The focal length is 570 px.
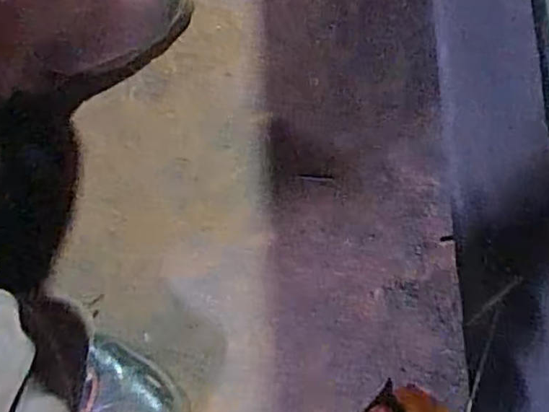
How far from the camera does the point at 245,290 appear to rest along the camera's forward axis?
0.593 metres

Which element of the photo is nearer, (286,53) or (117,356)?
(117,356)

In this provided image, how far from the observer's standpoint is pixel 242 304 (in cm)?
59.2

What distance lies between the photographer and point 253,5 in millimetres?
621

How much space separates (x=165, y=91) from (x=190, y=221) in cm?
14.3

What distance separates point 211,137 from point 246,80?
7.2 centimetres

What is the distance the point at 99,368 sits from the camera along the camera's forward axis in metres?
0.548

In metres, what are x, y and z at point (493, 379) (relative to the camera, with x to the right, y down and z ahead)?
(0.127, 0.099, 0.334)

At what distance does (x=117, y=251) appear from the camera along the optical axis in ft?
1.968

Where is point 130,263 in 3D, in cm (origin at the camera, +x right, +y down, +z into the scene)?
(-13.9, 5.3, 60.0)

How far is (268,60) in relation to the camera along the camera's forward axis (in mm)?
614

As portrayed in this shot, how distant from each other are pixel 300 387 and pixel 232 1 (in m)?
0.406

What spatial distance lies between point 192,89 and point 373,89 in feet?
0.639

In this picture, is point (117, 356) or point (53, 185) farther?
point (53, 185)

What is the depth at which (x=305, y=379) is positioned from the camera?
0.576 meters

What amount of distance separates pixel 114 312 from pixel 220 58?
277 millimetres

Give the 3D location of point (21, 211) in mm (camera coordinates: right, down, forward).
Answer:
(-249, 1, 612)

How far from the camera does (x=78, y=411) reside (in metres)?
0.540

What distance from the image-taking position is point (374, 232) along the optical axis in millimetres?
583

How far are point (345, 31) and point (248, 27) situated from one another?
0.356ft
